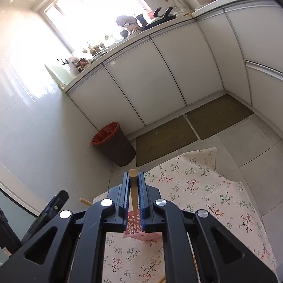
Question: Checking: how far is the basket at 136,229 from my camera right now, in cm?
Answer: ~31 cm

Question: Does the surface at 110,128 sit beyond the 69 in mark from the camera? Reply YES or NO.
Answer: NO

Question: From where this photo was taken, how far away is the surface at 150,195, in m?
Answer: ~0.09 m

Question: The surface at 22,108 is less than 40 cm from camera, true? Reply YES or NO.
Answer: NO

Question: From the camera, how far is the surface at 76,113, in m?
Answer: ~1.01 m

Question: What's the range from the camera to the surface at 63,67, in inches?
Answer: ~41 in

